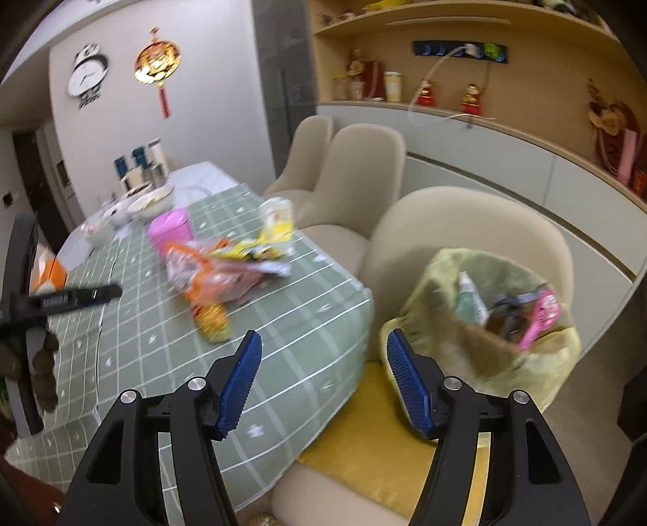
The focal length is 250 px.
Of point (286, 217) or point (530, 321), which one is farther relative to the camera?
point (286, 217)

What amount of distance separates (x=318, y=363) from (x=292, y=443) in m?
0.098

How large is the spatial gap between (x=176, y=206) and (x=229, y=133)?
1.509 m

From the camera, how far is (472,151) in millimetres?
658

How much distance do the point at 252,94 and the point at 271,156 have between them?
0.641 metres

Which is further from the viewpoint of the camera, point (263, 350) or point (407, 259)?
point (407, 259)

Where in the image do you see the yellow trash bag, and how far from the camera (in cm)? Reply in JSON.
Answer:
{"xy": [497, 324], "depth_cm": 24.1}

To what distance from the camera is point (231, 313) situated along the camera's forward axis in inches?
13.11

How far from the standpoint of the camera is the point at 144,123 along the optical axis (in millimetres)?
1311

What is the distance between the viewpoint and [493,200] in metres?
0.314

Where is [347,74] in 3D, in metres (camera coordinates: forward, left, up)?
(1.163, -0.138, 1.196)

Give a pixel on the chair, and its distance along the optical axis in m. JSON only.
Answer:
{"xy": [477, 227], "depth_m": 0.326}

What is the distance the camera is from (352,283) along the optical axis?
359 mm

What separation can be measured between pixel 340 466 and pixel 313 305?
1.053ft

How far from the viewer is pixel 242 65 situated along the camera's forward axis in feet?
4.794

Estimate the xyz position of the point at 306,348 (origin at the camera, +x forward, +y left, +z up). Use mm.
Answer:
(281, 21, -88)

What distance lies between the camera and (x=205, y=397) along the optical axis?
6.7cm

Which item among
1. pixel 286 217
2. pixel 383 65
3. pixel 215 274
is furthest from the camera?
pixel 383 65

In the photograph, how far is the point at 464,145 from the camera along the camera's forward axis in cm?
67.2
